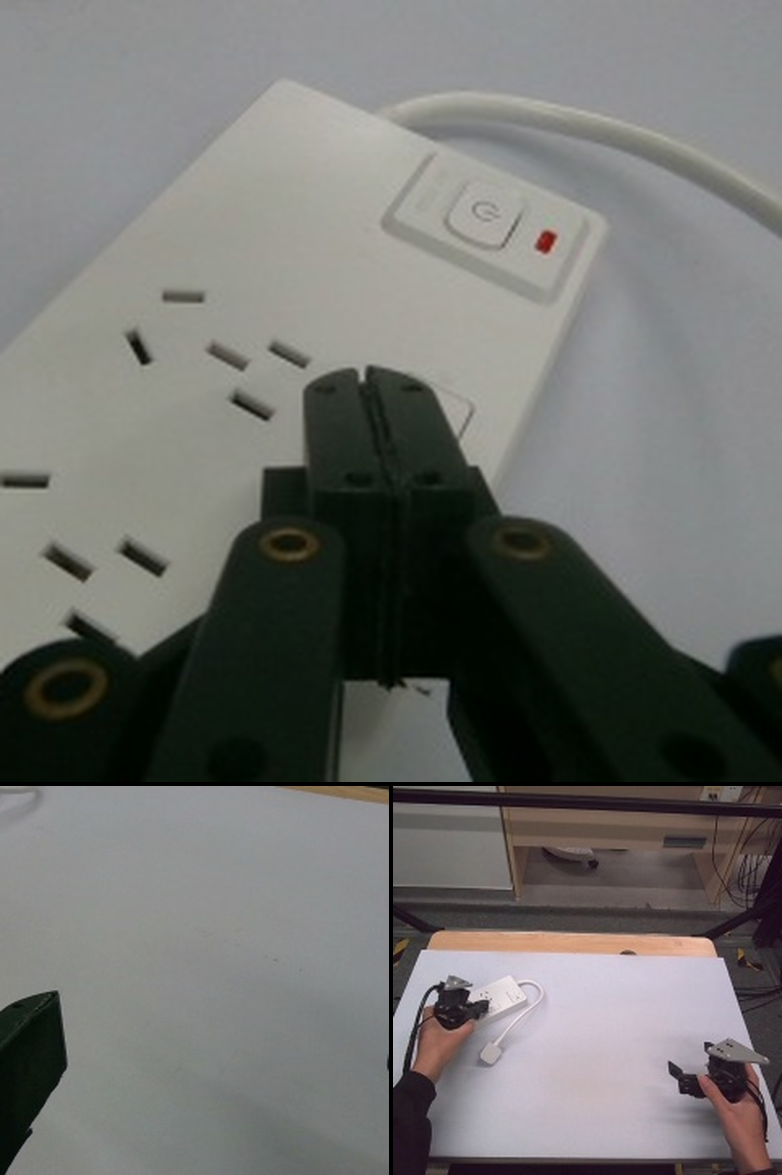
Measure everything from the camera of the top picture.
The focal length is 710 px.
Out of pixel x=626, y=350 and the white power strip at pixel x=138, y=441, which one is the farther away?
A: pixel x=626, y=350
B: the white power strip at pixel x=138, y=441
A: pixel x=626, y=350
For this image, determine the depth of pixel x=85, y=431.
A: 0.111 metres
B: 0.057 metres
A: 0.111 metres
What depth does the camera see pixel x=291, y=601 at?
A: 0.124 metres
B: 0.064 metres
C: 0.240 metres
B: 0.064 metres
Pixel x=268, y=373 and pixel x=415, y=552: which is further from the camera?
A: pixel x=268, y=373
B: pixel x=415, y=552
A: pixel x=268, y=373
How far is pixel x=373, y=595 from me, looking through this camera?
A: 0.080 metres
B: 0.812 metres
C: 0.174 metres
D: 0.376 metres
A: 0.080 metres
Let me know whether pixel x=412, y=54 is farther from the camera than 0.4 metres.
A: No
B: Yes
A: No
